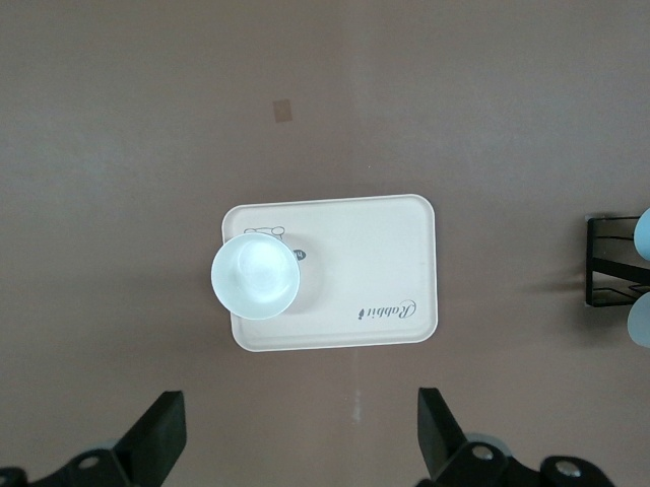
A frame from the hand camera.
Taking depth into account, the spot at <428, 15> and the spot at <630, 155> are 34.8 cm apart.
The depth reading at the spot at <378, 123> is 55.4 cm.
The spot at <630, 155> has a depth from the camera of 55.4 cm.
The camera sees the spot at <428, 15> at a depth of 53.4 cm.
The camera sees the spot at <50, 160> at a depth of 56.9 cm.
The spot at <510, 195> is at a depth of 56.5 cm.
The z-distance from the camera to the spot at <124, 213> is 57.8 cm.
